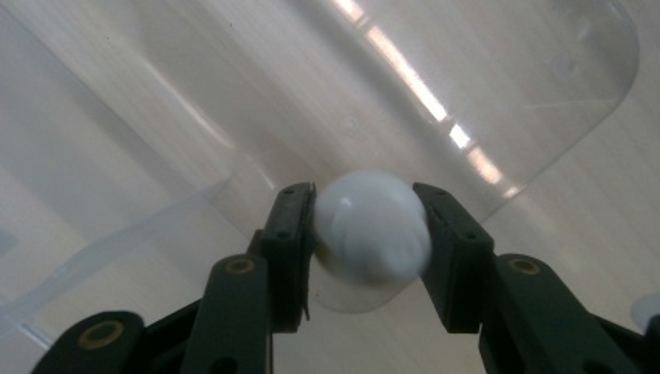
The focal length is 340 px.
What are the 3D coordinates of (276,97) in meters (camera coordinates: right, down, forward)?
(-0.023, -0.038, 0.145)

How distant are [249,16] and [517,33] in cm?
10.9

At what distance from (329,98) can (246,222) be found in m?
0.07

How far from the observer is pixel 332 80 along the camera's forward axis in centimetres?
14.2

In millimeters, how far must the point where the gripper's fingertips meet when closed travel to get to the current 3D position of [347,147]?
44

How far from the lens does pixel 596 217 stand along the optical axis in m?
0.15

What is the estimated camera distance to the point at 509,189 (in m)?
0.15

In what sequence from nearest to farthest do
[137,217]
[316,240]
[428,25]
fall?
[316,240] < [428,25] < [137,217]

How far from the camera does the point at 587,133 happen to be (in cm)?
14.4

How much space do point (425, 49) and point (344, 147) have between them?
0.05 metres

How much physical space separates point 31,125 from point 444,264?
7.17 inches

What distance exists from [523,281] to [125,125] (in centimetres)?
16.0

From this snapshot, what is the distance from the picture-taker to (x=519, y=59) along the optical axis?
0.14 m

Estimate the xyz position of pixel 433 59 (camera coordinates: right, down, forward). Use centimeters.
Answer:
(4.3, -5.2, 13.9)

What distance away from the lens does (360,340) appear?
17.2 centimetres

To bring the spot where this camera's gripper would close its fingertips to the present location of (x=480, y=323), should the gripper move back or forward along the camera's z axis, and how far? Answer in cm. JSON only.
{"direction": "back", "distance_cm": 3.7}

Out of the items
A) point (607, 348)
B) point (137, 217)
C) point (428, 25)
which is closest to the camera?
point (607, 348)

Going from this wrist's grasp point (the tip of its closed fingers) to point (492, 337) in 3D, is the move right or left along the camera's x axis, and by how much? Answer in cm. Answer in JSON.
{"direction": "right", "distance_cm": 2.4}

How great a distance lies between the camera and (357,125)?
0.15 meters

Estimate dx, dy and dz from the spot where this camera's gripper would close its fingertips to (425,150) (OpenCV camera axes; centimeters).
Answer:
(3.3, -2.2, 3.6)

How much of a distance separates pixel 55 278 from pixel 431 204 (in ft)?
0.62

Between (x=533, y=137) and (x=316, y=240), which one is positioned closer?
(x=316, y=240)

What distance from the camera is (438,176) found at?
0.494ft

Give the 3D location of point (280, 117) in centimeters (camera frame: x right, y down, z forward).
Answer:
(-2.1, -3.0, 14.7)

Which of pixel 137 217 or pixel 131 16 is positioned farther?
pixel 137 217

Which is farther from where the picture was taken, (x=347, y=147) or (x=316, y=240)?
(x=347, y=147)

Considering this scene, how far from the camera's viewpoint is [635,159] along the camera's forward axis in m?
0.15
